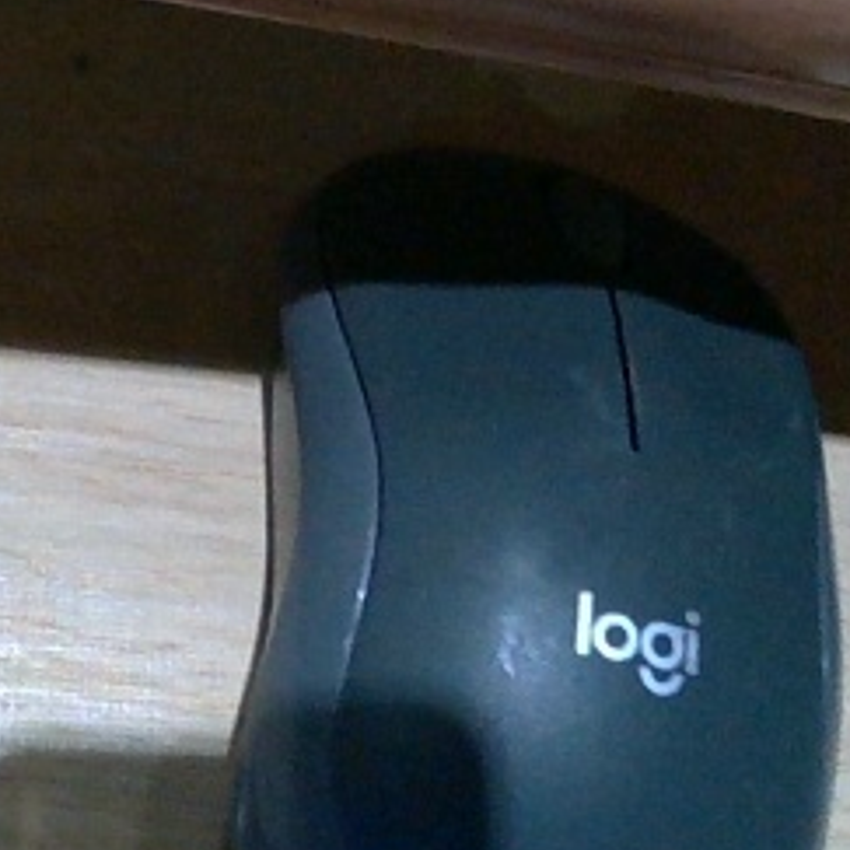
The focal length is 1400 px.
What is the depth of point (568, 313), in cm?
13.4
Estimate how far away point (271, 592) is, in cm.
14.2
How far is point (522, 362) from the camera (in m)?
0.13
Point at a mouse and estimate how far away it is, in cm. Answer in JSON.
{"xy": [536, 655], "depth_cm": 11.5}
